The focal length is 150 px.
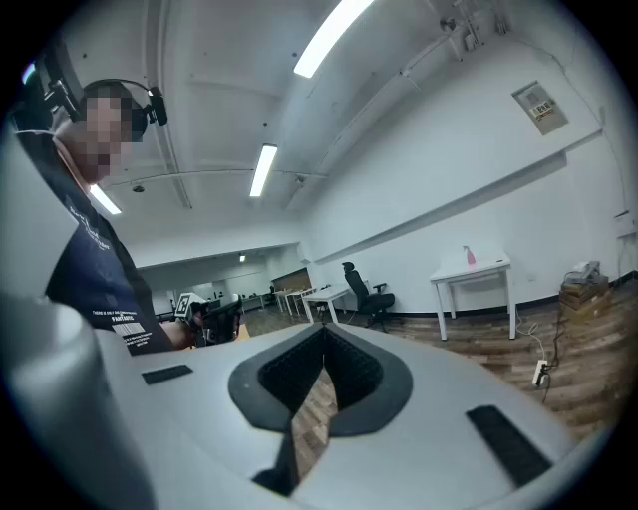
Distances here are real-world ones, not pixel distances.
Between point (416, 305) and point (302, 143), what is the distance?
10.188 feet

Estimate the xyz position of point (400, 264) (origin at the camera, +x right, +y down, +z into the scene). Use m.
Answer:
(1.152, 0.192, 2.099)

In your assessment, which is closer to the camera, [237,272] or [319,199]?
[319,199]

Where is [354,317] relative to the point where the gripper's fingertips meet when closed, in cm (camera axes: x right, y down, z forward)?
(64.0, 128.1, 276.5)

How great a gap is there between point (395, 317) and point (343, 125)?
10.470ft

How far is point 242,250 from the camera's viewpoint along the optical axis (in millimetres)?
3093

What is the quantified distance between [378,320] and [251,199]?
11.869ft

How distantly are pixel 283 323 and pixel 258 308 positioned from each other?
197.1cm

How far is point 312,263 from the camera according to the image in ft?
12.903

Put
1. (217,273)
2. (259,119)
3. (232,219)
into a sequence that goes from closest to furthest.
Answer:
1. (259,119)
2. (232,219)
3. (217,273)

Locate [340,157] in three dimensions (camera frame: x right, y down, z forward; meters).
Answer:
(0.314, -1.713, 2.469)

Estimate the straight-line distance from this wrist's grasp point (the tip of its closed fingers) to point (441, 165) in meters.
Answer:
2.047

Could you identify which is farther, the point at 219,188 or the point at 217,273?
the point at 217,273

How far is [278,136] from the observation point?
1972 millimetres

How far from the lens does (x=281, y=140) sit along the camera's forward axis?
2.001m

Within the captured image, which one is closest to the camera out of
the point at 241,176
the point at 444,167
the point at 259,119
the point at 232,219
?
the point at 444,167

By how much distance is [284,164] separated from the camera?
2.518m

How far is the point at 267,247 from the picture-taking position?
345.3cm

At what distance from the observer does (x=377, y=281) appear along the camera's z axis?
2.481 meters

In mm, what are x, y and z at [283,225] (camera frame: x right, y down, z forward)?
(-1026, -678, 3788)

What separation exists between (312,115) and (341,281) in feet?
10.117

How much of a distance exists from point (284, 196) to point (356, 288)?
274.9 cm

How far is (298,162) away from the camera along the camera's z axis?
8.436 ft

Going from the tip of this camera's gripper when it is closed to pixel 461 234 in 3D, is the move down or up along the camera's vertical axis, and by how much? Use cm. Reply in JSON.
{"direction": "up", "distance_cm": 25.1}

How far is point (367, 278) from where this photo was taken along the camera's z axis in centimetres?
265.8

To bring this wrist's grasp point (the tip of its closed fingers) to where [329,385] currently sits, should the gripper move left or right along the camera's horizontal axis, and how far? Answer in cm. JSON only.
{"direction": "right", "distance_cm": 6.7}

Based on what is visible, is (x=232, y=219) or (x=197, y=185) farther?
(x=232, y=219)
